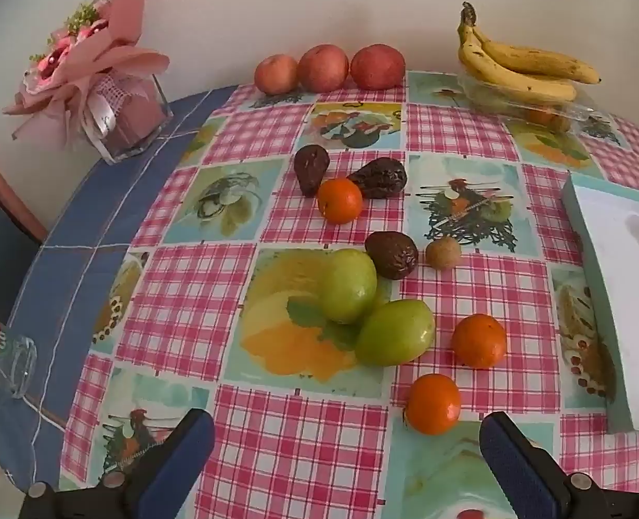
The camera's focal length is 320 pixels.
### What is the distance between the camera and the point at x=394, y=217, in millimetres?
268 mm

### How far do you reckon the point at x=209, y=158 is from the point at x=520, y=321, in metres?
0.380 m

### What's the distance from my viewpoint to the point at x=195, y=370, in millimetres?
220 mm

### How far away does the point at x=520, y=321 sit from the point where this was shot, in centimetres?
19.4 cm

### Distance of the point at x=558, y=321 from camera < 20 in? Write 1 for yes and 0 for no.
1

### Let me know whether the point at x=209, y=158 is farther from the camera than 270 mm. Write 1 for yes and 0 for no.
1

